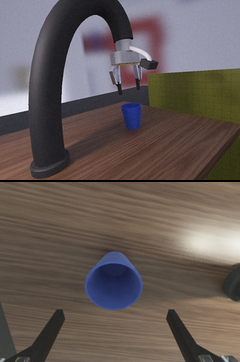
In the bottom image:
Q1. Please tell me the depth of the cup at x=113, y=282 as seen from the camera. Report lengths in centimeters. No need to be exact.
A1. 22 cm.

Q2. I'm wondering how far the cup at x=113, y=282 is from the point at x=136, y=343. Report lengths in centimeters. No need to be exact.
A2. 23 cm.

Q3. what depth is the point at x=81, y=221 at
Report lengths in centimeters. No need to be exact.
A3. 20 cm.

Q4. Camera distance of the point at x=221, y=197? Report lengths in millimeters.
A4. 185 mm.

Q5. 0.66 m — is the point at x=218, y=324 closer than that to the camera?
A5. Yep.

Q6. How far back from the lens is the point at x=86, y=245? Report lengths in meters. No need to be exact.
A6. 0.21 m.

